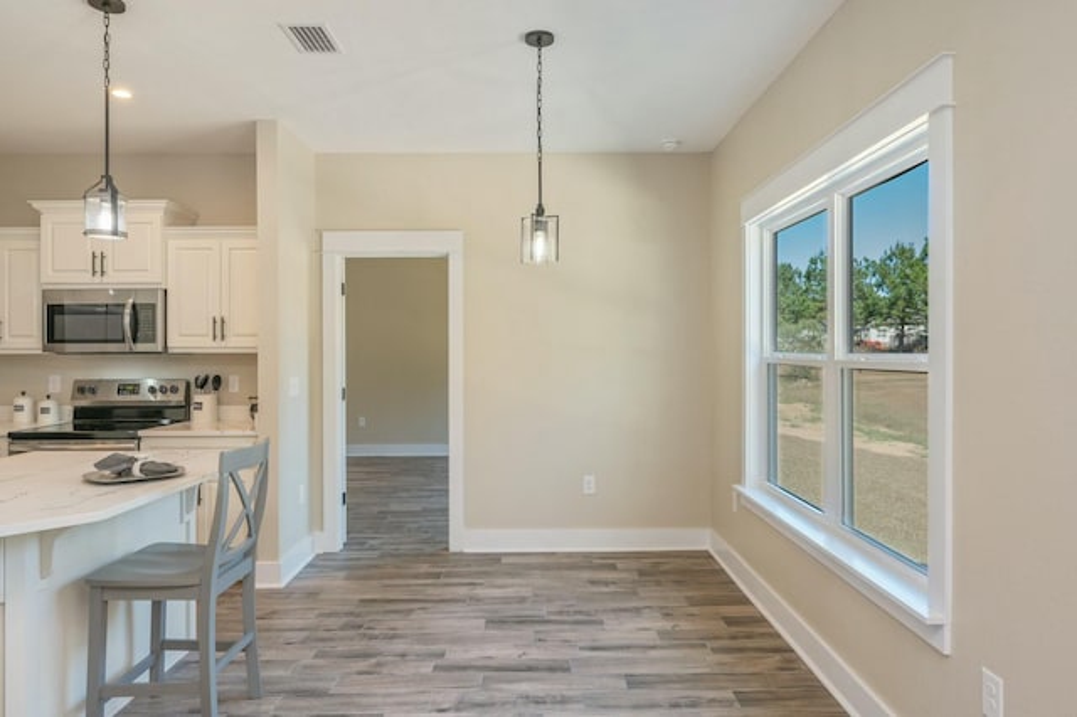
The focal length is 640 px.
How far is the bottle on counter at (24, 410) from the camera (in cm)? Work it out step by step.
Endpoints: (23, 390), (23, 426)
Physical span ≈ 24.9 cm
Span in pixels = 426 − 390 = 36 px
Depth = focal length × physical span / span in pixels = 640 × 24.9 / 36 = 442.7 cm
